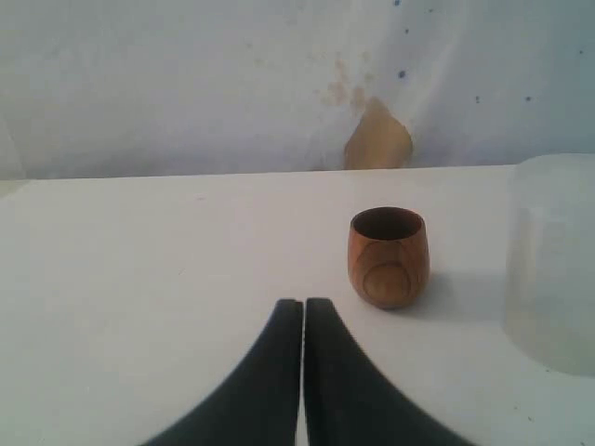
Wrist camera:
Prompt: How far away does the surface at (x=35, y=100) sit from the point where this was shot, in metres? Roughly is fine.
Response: 0.80 m

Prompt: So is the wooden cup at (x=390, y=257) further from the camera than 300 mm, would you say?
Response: yes

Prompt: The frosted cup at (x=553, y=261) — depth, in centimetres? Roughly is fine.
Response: 46 cm

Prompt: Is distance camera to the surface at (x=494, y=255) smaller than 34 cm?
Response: no

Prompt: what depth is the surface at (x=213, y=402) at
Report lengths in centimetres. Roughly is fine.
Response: 7 cm

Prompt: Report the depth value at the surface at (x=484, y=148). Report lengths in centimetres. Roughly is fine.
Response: 73 cm

